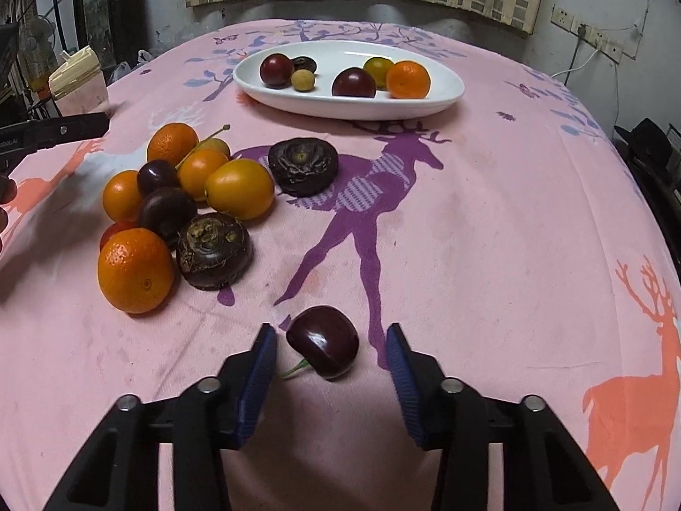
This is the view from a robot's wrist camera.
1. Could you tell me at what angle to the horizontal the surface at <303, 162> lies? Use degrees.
~14°
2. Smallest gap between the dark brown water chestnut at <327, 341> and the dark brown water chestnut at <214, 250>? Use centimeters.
~4.2 centimeters
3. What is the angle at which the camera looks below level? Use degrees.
~55°
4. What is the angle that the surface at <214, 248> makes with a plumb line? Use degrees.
~78°
